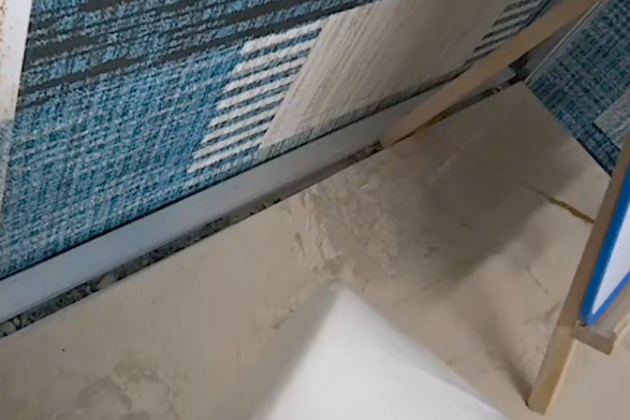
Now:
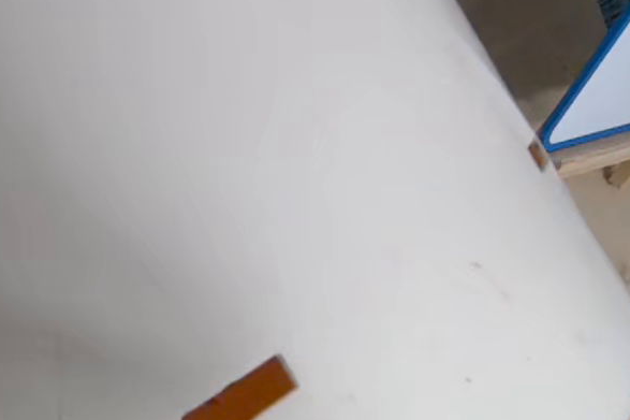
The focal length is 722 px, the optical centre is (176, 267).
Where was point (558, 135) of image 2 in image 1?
[597, 303]
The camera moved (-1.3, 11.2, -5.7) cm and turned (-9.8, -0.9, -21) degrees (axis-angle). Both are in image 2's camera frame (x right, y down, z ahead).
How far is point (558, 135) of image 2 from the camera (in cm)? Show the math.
Same point in image 1: (597, 303)
Lens distortion: small, but non-square pixels can throw off triangulation
Depth ≈ 44.8 cm
